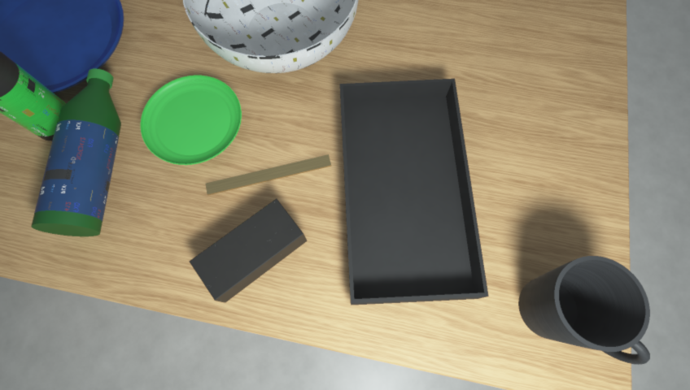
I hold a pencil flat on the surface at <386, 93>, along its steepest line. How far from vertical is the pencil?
0 deg
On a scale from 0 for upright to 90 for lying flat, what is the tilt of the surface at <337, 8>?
50 deg
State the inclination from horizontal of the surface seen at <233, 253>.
0 deg
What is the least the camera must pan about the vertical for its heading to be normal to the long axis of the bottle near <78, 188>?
90 deg
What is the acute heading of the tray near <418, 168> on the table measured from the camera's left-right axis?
87 deg
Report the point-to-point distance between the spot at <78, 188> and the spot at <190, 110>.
178 millimetres
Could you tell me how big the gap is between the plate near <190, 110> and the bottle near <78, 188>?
23 millimetres
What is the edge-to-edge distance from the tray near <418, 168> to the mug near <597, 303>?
45 millimetres
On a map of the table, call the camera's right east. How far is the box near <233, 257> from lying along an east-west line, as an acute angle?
38 deg
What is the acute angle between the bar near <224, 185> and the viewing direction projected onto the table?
78 deg
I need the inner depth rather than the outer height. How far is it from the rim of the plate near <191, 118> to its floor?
11 millimetres
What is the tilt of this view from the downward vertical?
18 deg
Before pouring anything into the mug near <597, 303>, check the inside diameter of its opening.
80 millimetres
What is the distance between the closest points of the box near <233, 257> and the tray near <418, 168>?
51 millimetres
